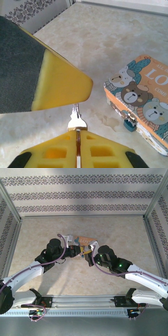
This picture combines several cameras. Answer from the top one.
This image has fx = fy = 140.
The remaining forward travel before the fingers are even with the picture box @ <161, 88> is 16.1 cm.
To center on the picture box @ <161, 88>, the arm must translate right.
